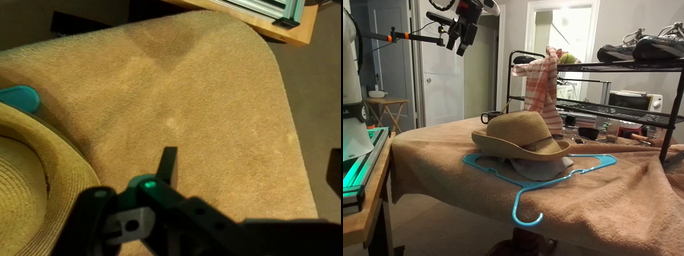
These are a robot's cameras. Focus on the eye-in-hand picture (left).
is the tan blanket seen at [219, 103] further away than 9 inches from cam
Answer yes or no.
Answer:
yes
From this vantage point, how far off is pixel [315, 177]? I need it in inches.
Answer:
57.1
How far into the scene is pixel [171, 109], counting from the camera? I need it in inches.
Answer:
18.6
Find the depth of pixel [235, 127]. I need it in inches.
Answer:
19.5
Need to know the nearer one: pixel [285, 131] or pixel [57, 142].
Answer:
pixel [57, 142]
Is it more than 41 inches from the camera to pixel [285, 134]? Answer yes or no.
Answer:
no
